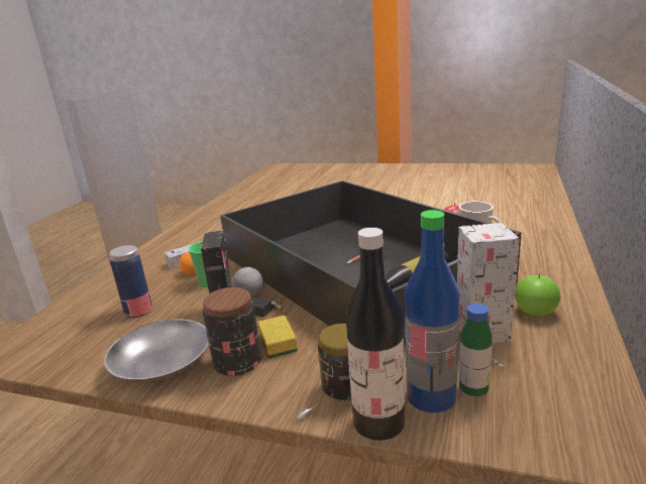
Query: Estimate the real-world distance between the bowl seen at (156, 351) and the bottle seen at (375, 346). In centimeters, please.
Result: The vector from the bowl seen at (156, 351) to the bottle seen at (375, 346) has a length of 49.1 cm.
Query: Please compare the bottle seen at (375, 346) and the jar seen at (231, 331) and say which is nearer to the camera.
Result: When the bottle seen at (375, 346) and the jar seen at (231, 331) are compared by distance to the camera, the closer is the bottle.
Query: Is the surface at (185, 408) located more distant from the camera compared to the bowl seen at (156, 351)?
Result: No.
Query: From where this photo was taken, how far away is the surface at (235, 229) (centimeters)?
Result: The depth of the surface at (235, 229) is 122.7 cm.
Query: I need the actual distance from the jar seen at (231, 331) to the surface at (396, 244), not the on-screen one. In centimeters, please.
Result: In the real scene, the jar seen at (231, 331) and the surface at (396, 244) are separated by 61.7 cm, point to point.
